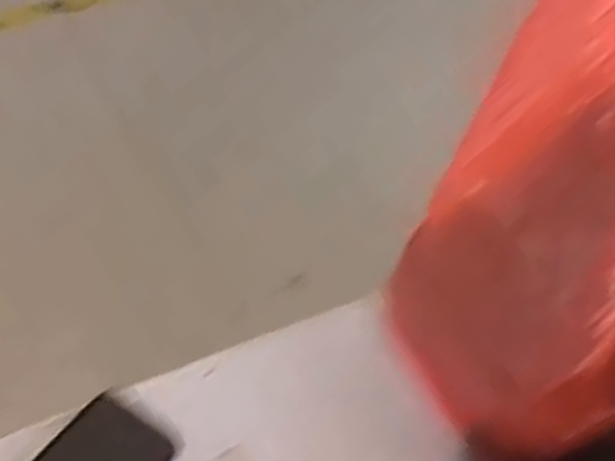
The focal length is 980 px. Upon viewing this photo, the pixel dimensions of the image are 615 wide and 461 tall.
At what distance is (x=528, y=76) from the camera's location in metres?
0.614

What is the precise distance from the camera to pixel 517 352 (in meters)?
0.648

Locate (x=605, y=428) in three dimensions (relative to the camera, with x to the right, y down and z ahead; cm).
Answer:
(18.9, 12.6, 62.7)

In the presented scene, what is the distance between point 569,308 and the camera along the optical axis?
2.034 feet

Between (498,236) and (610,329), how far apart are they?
0.346 ft

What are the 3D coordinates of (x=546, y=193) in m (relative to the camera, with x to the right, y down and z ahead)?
(0.149, -0.022, 0.631)

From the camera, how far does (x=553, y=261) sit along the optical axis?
63.6 cm

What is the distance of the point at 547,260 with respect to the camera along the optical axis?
63.8cm

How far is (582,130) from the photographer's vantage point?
0.616 metres

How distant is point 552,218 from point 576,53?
0.101 m

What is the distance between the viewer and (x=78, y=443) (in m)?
0.697

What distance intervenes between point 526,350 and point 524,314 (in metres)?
0.023

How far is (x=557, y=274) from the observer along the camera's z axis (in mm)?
633

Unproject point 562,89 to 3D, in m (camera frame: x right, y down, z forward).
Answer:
(0.152, -0.083, 0.611)

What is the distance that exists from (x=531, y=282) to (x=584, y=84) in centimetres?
12.7

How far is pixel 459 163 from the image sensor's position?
2.160ft
